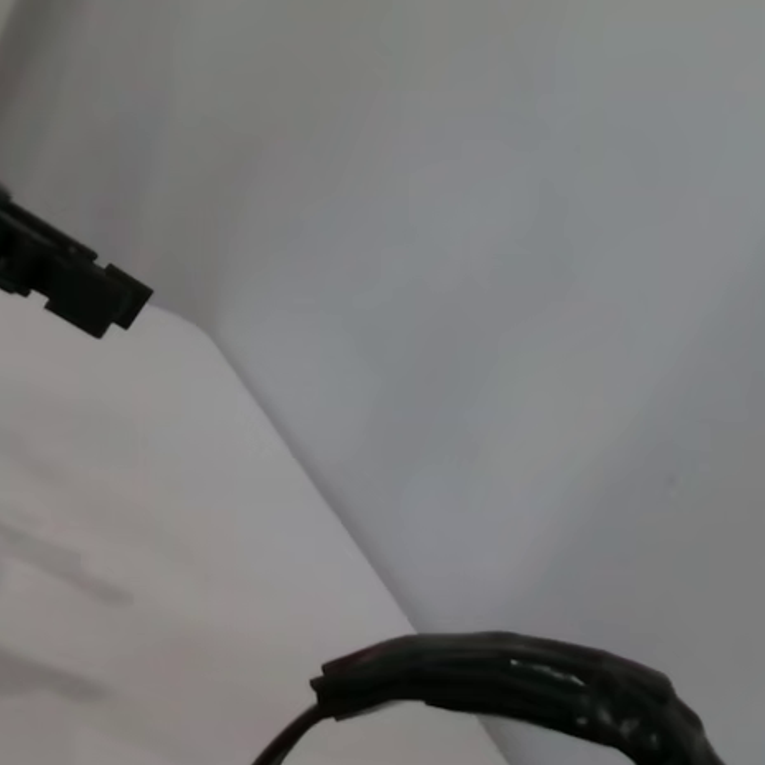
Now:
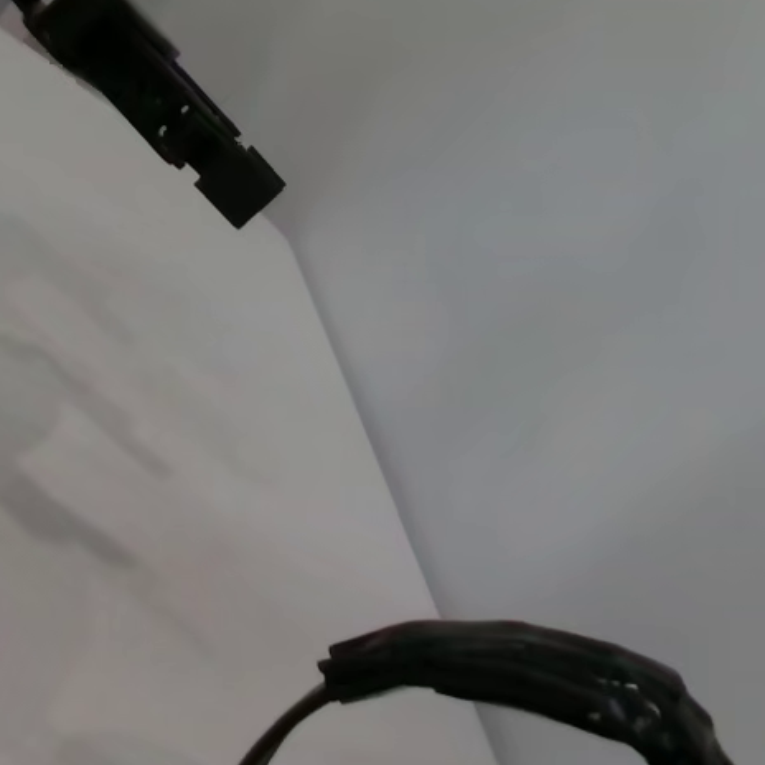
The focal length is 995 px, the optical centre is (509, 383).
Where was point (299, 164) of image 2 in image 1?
[197, 251]
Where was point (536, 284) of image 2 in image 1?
[439, 304]
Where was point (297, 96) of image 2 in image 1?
[175, 187]
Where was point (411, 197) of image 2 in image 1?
[304, 253]
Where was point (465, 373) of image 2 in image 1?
[398, 407]
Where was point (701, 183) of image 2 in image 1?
[561, 167]
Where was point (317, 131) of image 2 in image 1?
[202, 215]
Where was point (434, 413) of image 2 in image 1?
[380, 453]
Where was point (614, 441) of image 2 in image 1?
[547, 432]
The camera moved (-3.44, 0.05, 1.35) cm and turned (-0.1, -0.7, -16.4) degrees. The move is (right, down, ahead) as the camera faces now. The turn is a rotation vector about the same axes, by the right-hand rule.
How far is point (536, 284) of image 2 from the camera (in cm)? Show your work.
Same point in image 1: (439, 304)
Lens distortion: small
With the camera's turn undone = (439, 304) rotated by (0.1, 0.7, 16.4) degrees = (476, 288)
Shift in x = 476 - 536 = -60 px
Pixels from centre = 476 - 509 = -33 px
Depth = (focal length * move right - pixels from centre * move ahead) / shift = (995 * (-3.44) - (-33) * 1.35) / (-60) = (-3422.8 - (-44.55)) / (-60) = -3378.25 / (-60) = 56.3 cm
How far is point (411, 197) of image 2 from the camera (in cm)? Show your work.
Same point in image 1: (304, 253)
Lens distortion: small
With the camera's turn undone = (304, 253) rotated by (0.1, 0.7, 16.4) degrees = (362, 201)
Shift in x = 362 - 411 = -49 px
Pixels from centre = 362 - 509 = -147 px
Depth = (focal length * move right - pixels from centre * move ahead) / shift = (995 * (-3.44) - (-147) * 1.35) / (-49) = (-3422.8 - (-198.45)) / (-49) = -3224.35 / (-49) = 65.8 cm
